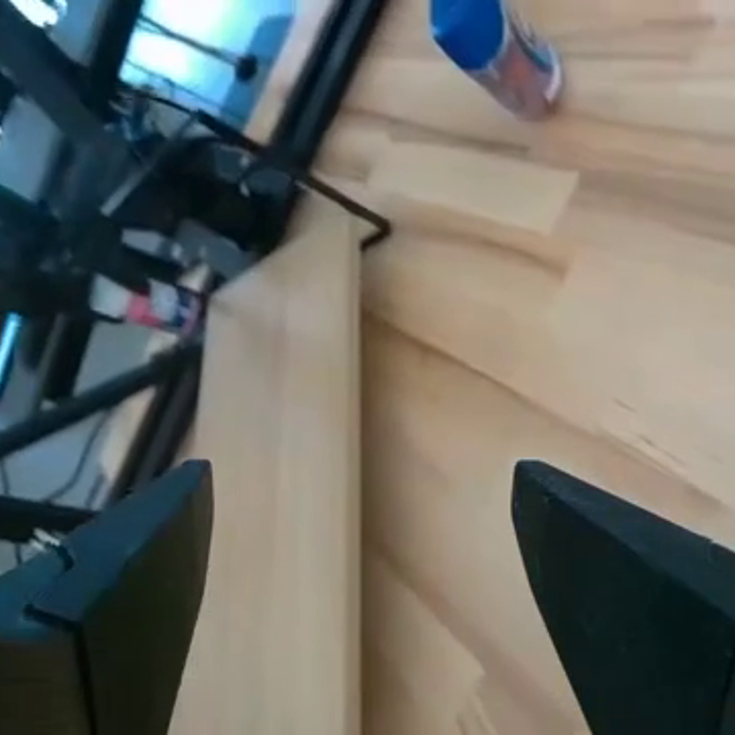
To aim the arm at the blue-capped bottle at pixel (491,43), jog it 96mm to the right and 100mm up.
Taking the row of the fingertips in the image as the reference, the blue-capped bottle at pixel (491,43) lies above it.
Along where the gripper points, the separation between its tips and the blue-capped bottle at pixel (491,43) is 334mm.
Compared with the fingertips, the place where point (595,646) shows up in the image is lower.
